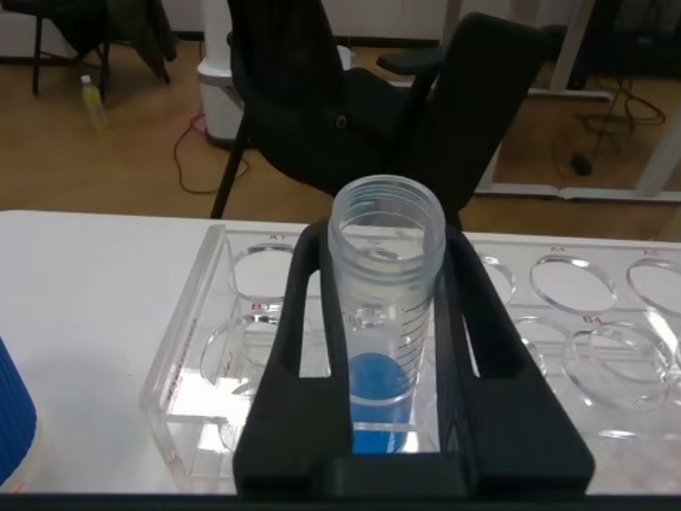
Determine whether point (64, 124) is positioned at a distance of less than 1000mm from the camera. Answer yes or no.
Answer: No
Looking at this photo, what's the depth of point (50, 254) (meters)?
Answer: Approximately 0.265m.
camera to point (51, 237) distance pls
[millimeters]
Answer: I'd say 278mm.
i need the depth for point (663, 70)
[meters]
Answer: Its depth is about 2.655m.
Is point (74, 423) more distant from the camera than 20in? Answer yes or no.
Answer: No
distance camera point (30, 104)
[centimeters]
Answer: About 208.7cm.
